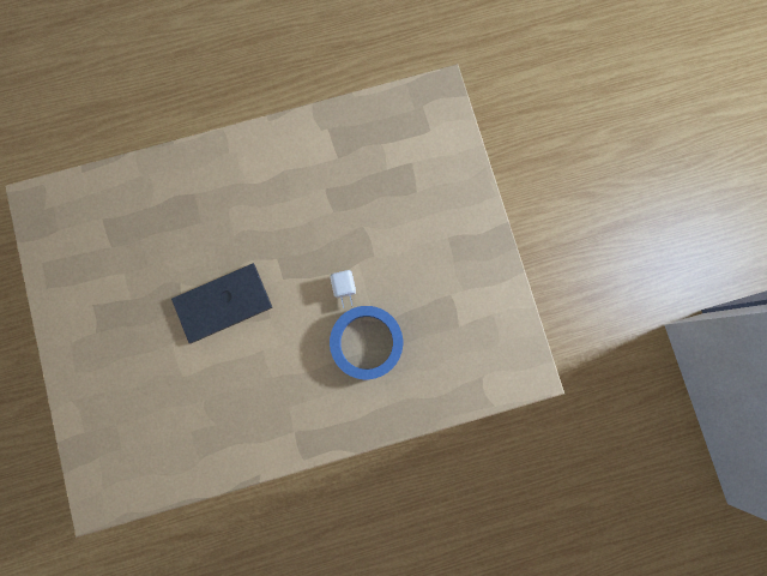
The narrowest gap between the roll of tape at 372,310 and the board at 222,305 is 95 mm.
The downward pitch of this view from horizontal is 82 degrees.
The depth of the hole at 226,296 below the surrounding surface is 3 mm.
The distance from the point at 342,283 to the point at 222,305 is 178 mm.
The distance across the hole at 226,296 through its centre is 17 mm.
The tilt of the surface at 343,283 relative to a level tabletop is 1 degree.
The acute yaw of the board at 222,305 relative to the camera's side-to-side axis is 24 degrees.
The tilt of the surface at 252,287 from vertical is 90 degrees.
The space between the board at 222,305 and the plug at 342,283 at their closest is 93 mm.
